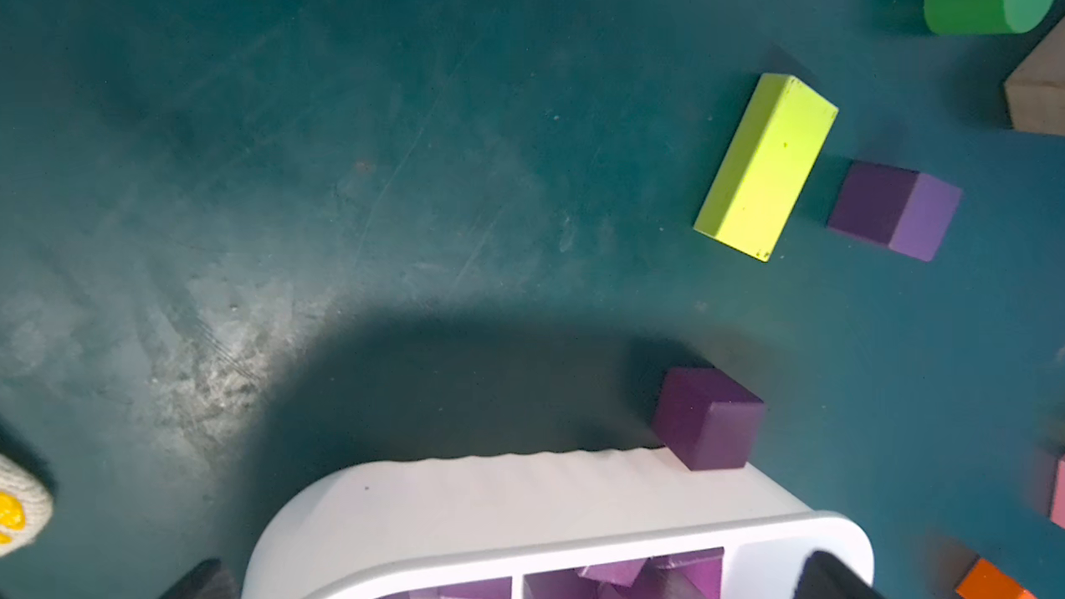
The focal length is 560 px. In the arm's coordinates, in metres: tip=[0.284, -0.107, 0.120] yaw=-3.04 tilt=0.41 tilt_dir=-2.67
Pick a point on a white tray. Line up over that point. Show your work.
White tray: at (392, 526)
Going straight down, the gripper lands at: (393, 310)
Offset right in the picture ≈ -0.011 m
Offset up in the picture ≈ -0.043 m
Picture right, in the arm's axes = (cos(yaw), sin(yaw)) = (cos(-3.04), sin(-3.04)) = (-0.995, -0.101)
Picture up, in the arm's axes = (-sin(yaw), cos(yaw)) = (0.101, -0.995)
Move = offset right × picture right + offset up × picture up = -0.011 × (-0.995, -0.101) + (-0.043) × (0.101, -0.995) = (0.007, 0.044) m
Target = tip + move = (0.284, -0.107) + (0.007, 0.044) = (0.291, -0.063) m
Length of the move = √(0.007² + 0.044²) = 0.045 m
Lined up to begin with (within 0.02 m)? 0.045 ≥ 0.02, so no
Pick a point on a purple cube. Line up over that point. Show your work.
Purple cube: at (894, 205)
Going straight down, the gripper lands at: (393, 310)
Offset right in the picture ≈ 0.191 m
Offset up in the picture ≈ 0.022 m
Picture right, in the arm's axes = (cos(yaw), sin(yaw)) = (cos(-3.04), sin(-3.04)) = (-0.995, -0.101)
Picture up, in the arm's axes = (-sin(yaw), cos(yaw)) = (0.101, -0.995)
Move = offset right × picture right + offset up × picture up = 0.191 × (-0.995, -0.101) + 0.022 × (0.101, -0.995) = (-0.188, -0.041) m
Target = tip + move = (0.284, -0.107) + (-0.188, -0.041) = (0.096, -0.148) m
Length of the move = √((-0.188)² + (-0.041)²) = 0.192 m
Lined up to begin with (within 0.02 m)? 0.192 ≥ 0.02, so no
